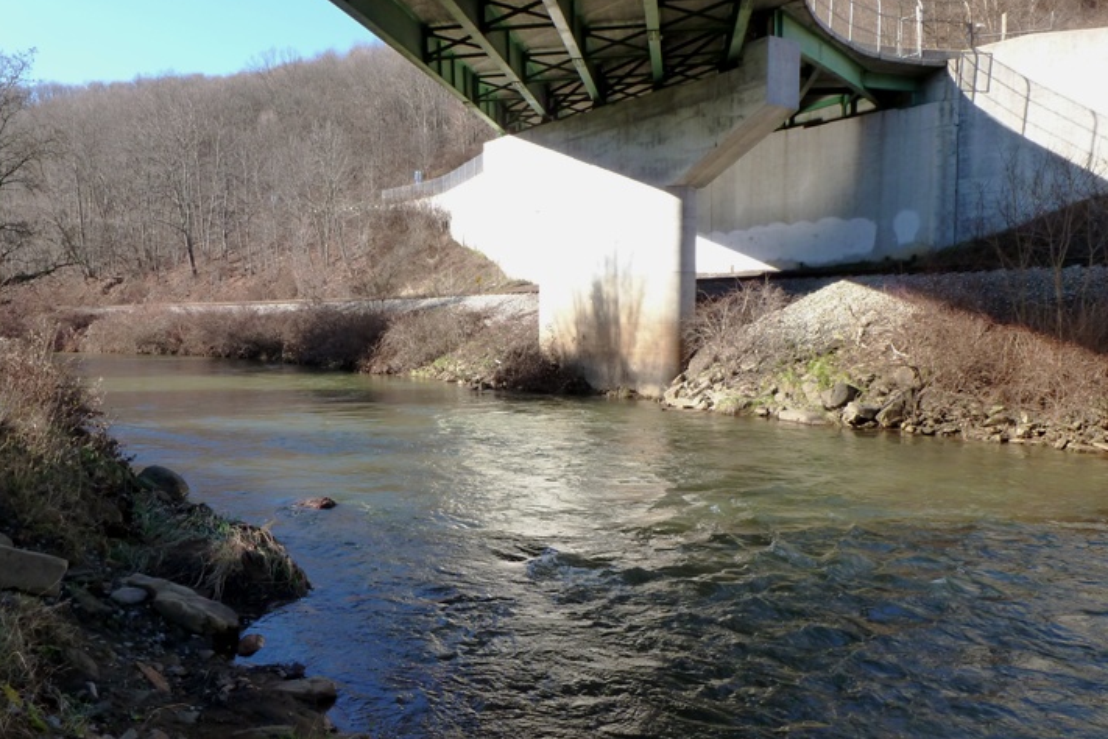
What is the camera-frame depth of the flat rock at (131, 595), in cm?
656.6
